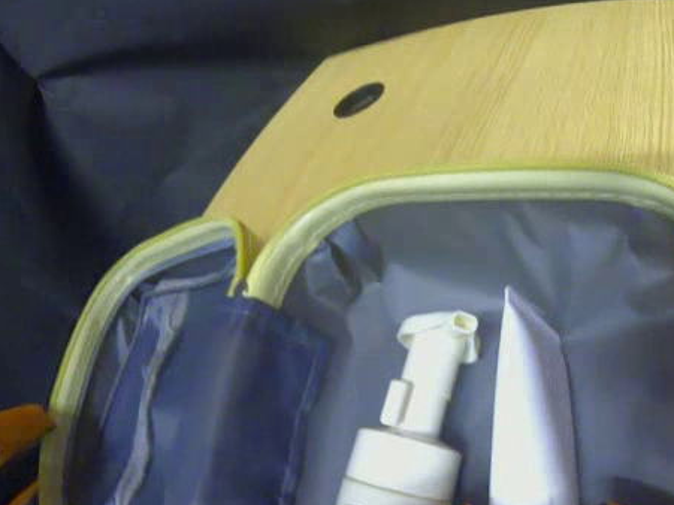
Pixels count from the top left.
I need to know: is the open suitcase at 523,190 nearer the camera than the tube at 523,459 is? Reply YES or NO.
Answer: NO
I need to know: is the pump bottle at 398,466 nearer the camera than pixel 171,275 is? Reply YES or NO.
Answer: YES
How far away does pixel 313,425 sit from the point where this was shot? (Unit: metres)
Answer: approximately 0.216 metres
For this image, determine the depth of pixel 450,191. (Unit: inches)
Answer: approximately 7.1 inches
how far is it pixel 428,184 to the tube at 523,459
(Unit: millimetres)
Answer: approximately 121 millimetres
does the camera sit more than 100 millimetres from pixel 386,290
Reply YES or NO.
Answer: YES
